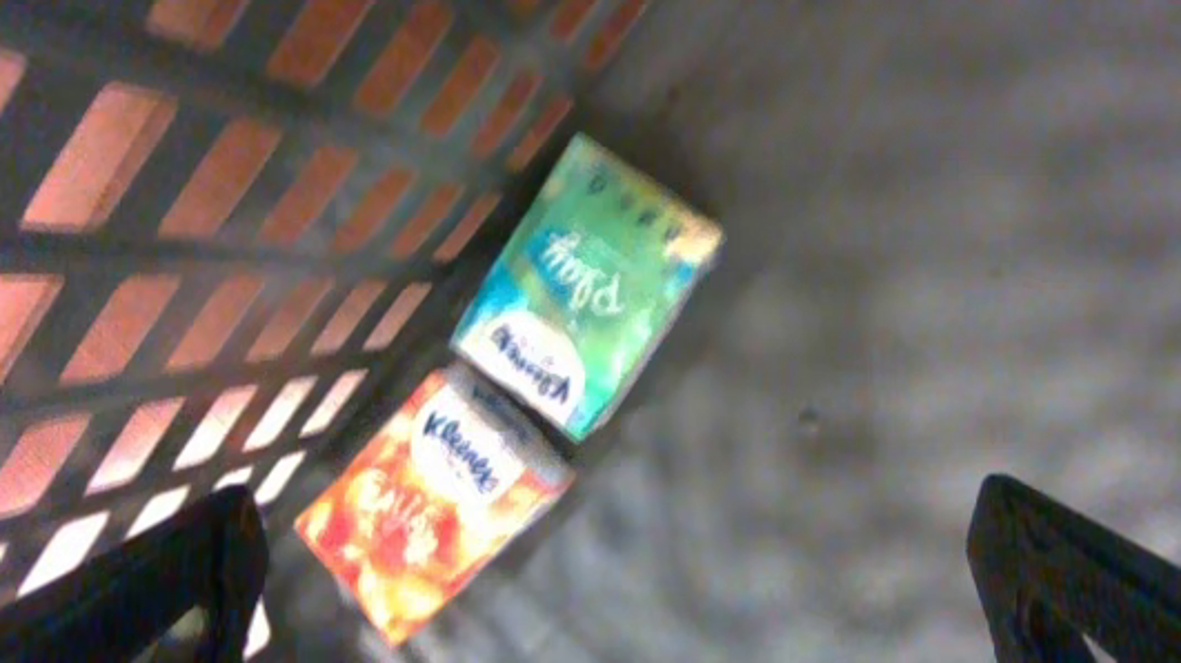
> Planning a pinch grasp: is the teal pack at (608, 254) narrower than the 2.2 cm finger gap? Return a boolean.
False
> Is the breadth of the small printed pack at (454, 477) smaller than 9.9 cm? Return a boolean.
True
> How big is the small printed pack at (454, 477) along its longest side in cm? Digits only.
7.7
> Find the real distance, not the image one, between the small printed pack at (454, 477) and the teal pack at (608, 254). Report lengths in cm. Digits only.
8.2
